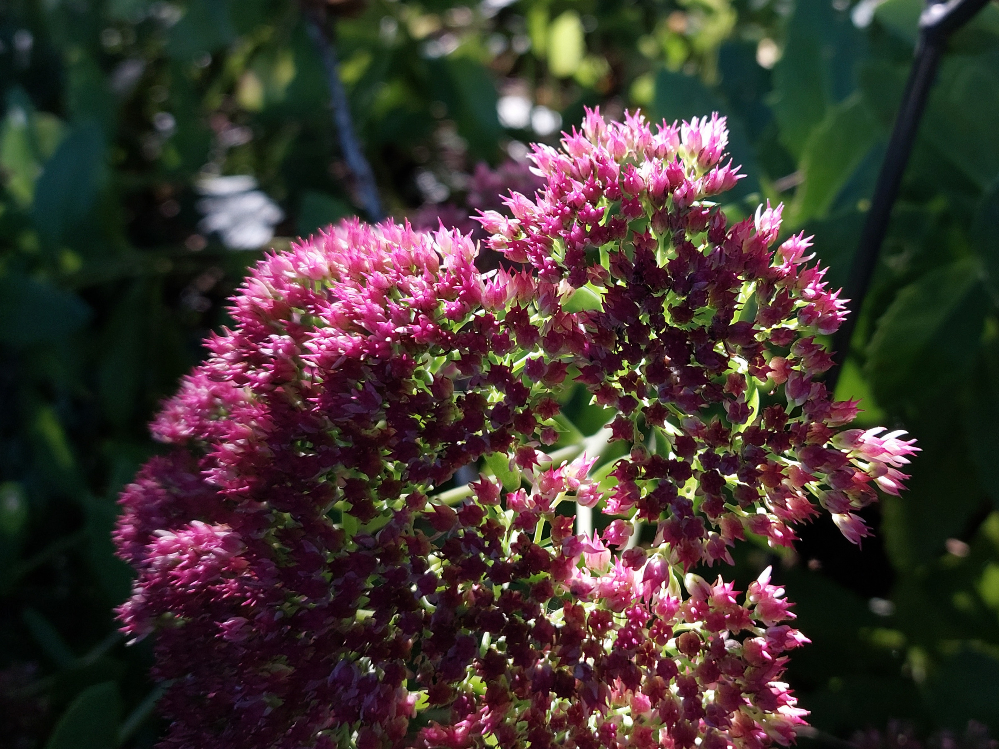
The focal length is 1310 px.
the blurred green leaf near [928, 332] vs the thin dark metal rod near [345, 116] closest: blurred green leaf
